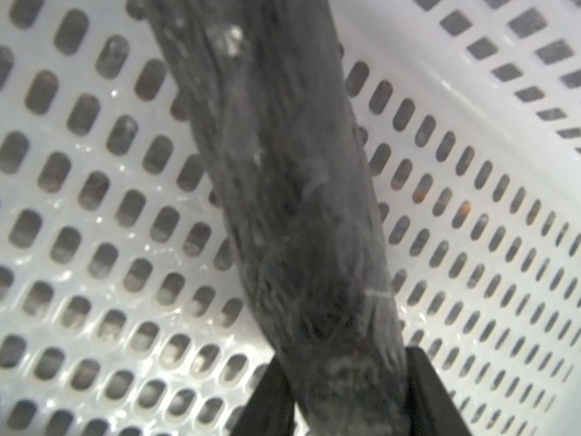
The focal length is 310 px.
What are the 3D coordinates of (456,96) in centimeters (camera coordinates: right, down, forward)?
(5.4, -3.7, 9.3)

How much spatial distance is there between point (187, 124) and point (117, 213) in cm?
3.0

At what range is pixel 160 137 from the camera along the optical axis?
0.092 meters

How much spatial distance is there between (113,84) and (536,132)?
12.9cm

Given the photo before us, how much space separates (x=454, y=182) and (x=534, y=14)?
0.171 ft

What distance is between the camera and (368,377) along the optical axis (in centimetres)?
7.0

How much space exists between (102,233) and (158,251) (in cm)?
1.5

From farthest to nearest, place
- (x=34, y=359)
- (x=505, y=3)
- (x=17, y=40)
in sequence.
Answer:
(x=34, y=359)
(x=17, y=40)
(x=505, y=3)

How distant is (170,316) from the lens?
0.106 m

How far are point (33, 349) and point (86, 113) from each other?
0.213ft

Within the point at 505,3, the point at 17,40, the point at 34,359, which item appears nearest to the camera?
the point at 505,3

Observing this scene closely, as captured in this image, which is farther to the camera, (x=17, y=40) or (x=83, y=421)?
(x=83, y=421)

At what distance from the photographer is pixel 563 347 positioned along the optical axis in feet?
0.417

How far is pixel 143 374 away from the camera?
0.366 feet

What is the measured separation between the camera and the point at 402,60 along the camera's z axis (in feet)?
0.291

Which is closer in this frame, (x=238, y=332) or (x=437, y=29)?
(x=437, y=29)

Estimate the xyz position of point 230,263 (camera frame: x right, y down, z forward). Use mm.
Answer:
(-18, 13, 104)

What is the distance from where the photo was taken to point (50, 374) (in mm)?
109

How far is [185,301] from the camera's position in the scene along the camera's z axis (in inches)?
4.15

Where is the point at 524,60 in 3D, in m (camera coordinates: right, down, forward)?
(0.062, -0.039, 0.072)

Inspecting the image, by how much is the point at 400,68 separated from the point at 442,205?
46mm

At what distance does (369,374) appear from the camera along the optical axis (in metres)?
0.070

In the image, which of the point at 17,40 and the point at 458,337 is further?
the point at 458,337
